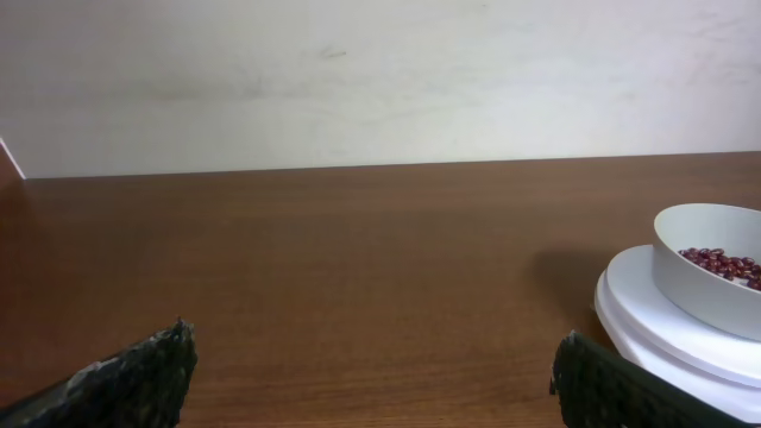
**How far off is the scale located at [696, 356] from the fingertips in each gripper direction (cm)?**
right 20.6 cm, down 12.0 cm and forward 11.3 cm

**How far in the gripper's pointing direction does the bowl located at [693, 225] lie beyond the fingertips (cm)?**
~21.3 cm

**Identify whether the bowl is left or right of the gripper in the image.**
right

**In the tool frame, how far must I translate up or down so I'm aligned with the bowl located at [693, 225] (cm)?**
down 7.6 cm

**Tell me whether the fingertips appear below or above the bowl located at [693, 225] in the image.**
below

